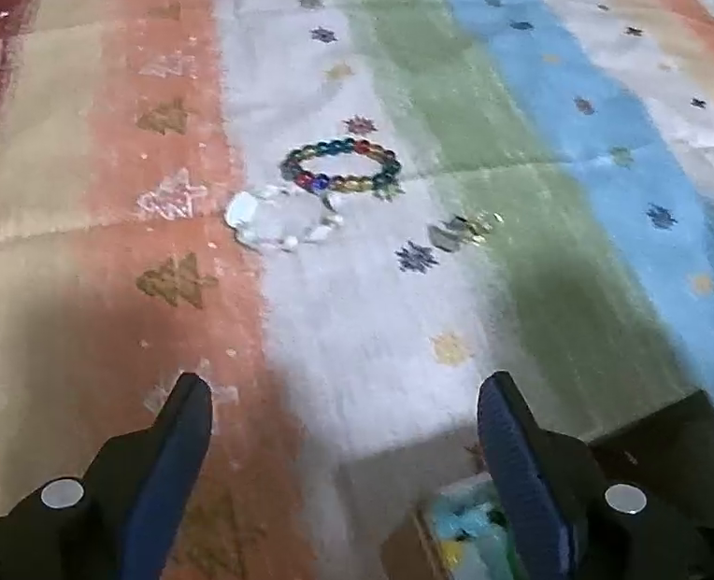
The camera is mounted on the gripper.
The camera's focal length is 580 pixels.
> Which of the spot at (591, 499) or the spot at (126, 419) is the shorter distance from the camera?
the spot at (591, 499)
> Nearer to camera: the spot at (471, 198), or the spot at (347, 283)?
the spot at (347, 283)
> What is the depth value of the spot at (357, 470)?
24.8 centimetres
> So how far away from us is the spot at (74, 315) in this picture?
27.5 centimetres
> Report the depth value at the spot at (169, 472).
9.3 centimetres
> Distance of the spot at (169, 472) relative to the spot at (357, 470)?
16.6 centimetres
